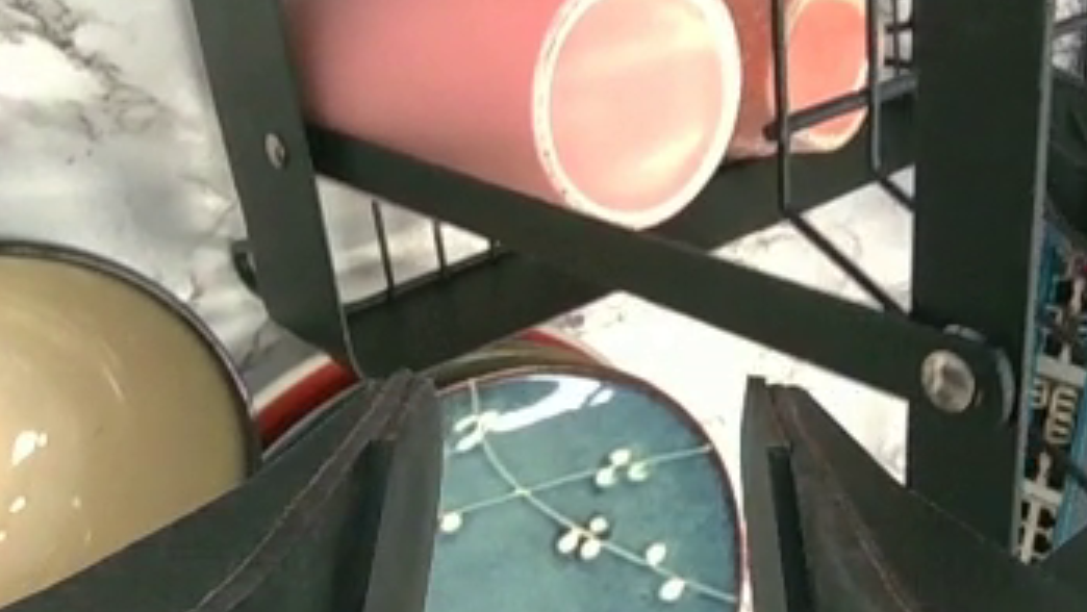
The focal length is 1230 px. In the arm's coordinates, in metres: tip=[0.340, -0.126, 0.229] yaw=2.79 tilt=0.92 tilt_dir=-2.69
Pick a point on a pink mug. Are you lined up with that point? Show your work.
Pink mug: at (513, 39)
Where the gripper would land if it went straight down: (40, 169)
Gap right in the picture ~ 0.056 m
Gap up in the picture ~ 0.036 m
Picture right, in the arm's axes = (cos(yaw), sin(yaw)) = (cos(2.79), sin(2.79)) = (-0.939, 0.344)
Picture up, in the arm's axes = (-sin(yaw), cos(yaw)) = (-0.344, -0.939)
Move = gap right * picture right + gap up * picture up = 0.056 * (-0.939, 0.344) + 0.036 * (-0.344, -0.939) = (-0.065, -0.015) m
New position = tip + move = (0.340, -0.126) + (-0.065, -0.015) = (0.275, -0.141) m
Distance to move = sqrt((-0.065)**2 + (-0.015)**2) = 0.067 m
Lined up (within 0.02 m)? 0.067 >= 0.02, so no
